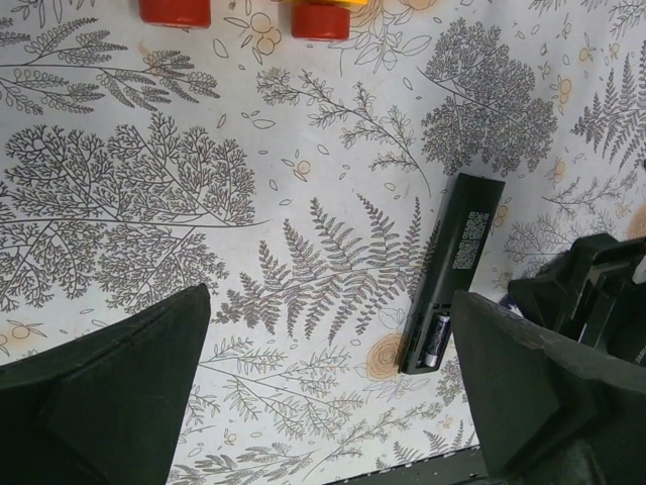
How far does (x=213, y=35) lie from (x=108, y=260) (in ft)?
0.376

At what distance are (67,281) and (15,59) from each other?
0.095 m

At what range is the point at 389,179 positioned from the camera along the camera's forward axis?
0.262 metres

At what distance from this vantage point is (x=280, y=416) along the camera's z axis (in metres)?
0.291

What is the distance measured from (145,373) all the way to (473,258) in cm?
24.3

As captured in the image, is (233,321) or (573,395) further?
(233,321)

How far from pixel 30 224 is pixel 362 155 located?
166 millimetres

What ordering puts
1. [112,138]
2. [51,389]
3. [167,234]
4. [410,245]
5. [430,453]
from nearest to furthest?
[51,389]
[112,138]
[167,234]
[410,245]
[430,453]

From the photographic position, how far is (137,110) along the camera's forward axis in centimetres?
19.2

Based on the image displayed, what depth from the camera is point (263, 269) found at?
0.811ft

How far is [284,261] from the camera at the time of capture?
0.251 metres

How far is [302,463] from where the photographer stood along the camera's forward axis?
31.6 centimetres

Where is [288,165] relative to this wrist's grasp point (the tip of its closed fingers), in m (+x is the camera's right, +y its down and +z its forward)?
(-0.020, -0.061, 0.082)

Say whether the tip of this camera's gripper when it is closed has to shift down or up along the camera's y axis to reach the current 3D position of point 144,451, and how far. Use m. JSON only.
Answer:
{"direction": "down", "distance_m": 0.030}

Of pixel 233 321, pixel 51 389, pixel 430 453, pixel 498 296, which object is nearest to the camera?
pixel 51 389

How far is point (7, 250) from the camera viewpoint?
0.623 feet

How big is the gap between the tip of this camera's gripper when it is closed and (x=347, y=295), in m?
0.132

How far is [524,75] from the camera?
27.8cm

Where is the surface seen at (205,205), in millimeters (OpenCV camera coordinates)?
(-59, -18, 220)

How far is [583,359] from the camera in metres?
0.085

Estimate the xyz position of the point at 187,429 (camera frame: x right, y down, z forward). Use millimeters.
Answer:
(-82, 113, 262)

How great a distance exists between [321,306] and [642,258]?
0.178 meters

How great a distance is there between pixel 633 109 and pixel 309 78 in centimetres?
28.4

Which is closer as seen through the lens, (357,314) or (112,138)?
(112,138)

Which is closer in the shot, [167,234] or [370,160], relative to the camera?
[167,234]

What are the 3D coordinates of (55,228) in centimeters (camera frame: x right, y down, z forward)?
(-11.9, -0.6, 19.5)

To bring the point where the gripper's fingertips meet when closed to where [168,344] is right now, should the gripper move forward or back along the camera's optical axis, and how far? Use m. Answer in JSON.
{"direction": "back", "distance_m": 0.032}
